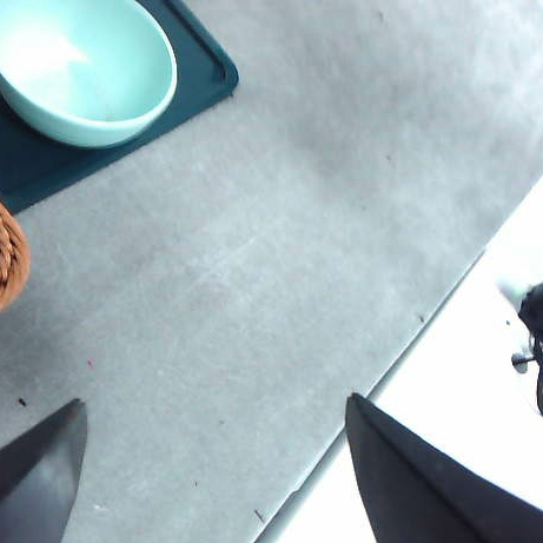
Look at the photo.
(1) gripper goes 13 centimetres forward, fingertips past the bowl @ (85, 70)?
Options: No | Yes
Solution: No
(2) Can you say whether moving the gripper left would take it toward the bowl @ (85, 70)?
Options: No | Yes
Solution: Yes
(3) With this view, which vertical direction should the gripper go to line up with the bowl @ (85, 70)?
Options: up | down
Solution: up
